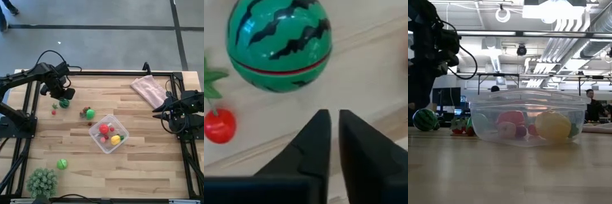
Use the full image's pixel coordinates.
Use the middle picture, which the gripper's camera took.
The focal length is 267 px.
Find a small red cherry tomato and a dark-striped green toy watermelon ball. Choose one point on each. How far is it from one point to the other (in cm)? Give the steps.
Small red cherry tomato: at (219, 125), depth ≈ 19.1 cm
Dark-striped green toy watermelon ball: at (278, 37), depth ≈ 13.1 cm
Gap in the image plane ≈ 7.4 cm
Depth gap = 19.1 - 13.1 = 6.0 cm
Distance = sqrt(gap in the image plane^2 + depth gap^2) = sqrt(7.4^2 + 6.0^2) = 9.5 cm
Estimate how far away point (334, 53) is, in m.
0.21
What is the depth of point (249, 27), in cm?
13.2
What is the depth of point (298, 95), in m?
0.22
